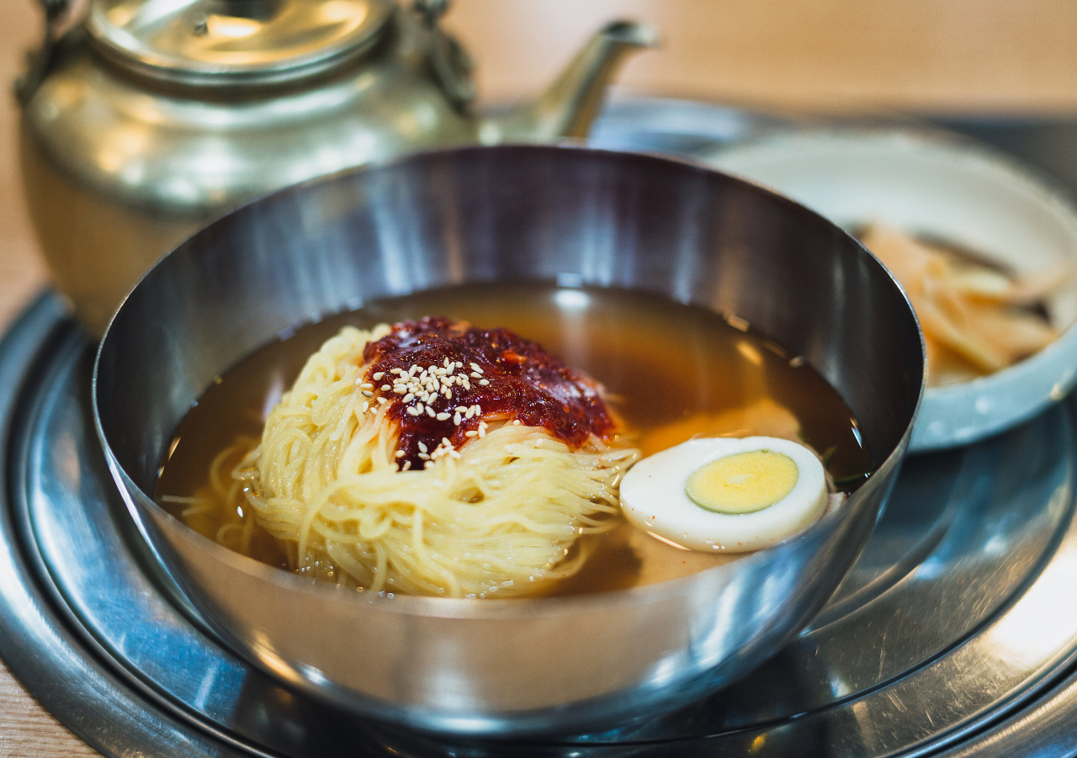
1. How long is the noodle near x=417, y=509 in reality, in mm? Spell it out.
ninety-three millimetres
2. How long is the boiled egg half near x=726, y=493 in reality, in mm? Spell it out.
forty-eight millimetres
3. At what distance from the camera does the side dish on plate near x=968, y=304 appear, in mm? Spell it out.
four hundred thirty millimetres
